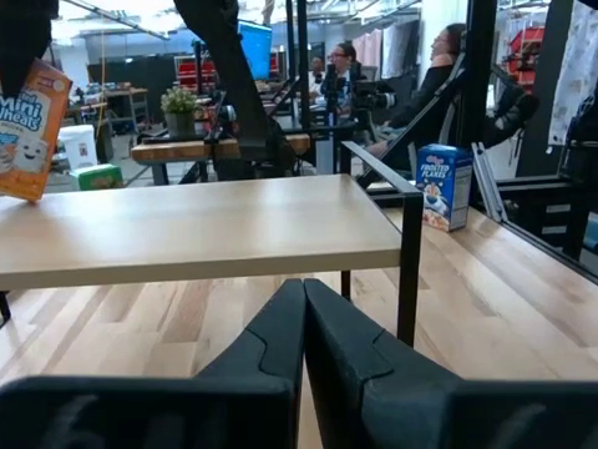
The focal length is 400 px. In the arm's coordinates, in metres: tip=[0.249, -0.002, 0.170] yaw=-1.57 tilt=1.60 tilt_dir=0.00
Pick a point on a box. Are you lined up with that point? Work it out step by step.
Box: pixel (9, 102)
Going straight down, the gripper lands: below the picture
Offset right in the picture ≈ -0.241 m
Offset up in the picture ≈ 0.278 m
Picture right, in the arm's axes = (cos(yaw), sin(yaw)) = (cos(-1.57), sin(-1.57)) = (0.001, -1.000)
Picture up, in the arm's axes = (-sin(yaw), cos(yaw)) = (1.000, 0.001)
Move = offset right * picture right + offset up * picture up = -0.241 * (0.001, -1.000) + 0.278 * (1.000, 0.001) = (0.278, 0.241) m
New position = tip + move = (0.249, -0.002) + (0.278, 0.241) = (0.527, 0.239) m
Length of the move = sqrt(0.278^2 + 0.241^2) = 0.368 m
Lined up (within 0.02 m)? 0.368 >= 0.02, so no
